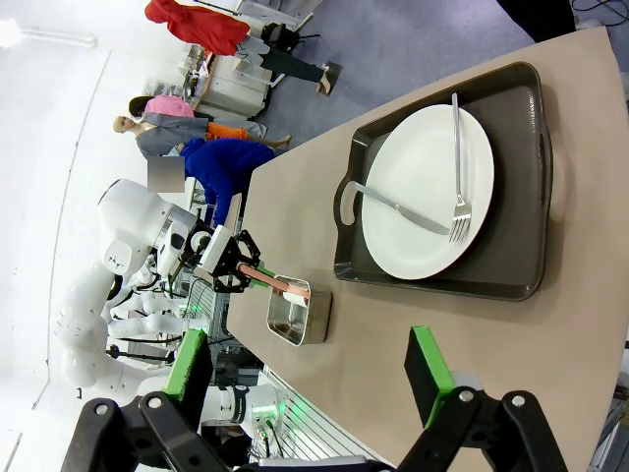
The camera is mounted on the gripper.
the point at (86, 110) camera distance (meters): 4.00
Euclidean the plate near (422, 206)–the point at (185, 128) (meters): 2.90
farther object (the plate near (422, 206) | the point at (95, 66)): point at (95, 66)
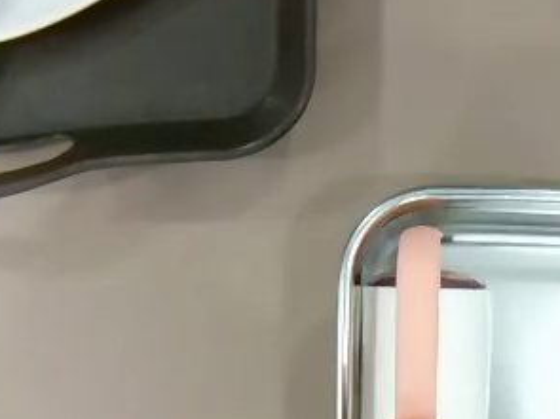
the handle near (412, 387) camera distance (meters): 0.16
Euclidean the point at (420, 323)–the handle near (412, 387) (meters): 0.02
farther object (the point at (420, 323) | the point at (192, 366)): point at (192, 366)
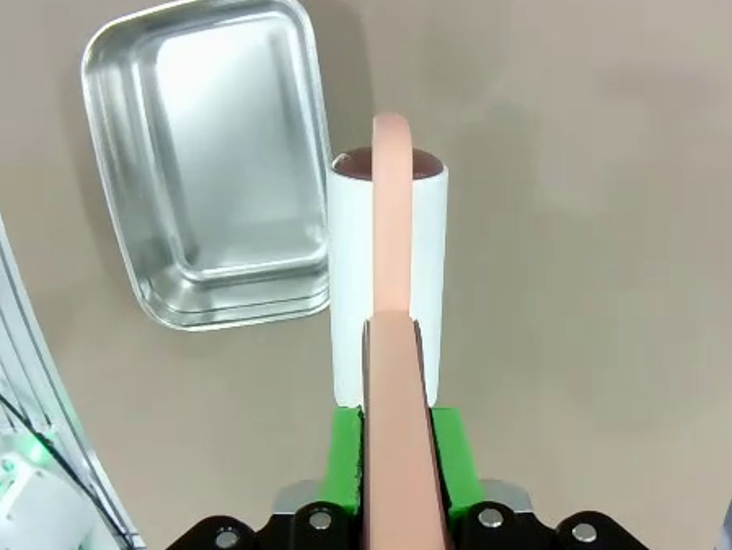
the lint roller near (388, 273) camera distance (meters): 0.19
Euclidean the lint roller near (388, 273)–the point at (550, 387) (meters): 0.30
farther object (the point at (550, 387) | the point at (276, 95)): point at (550, 387)
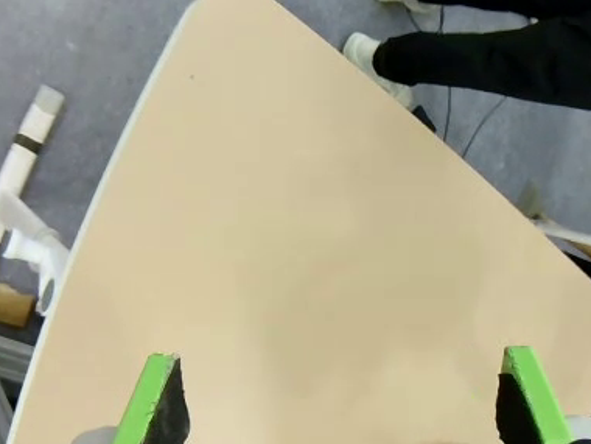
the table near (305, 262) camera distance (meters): 0.49
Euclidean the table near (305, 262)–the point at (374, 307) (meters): 0.11
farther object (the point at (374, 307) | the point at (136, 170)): point at (374, 307)
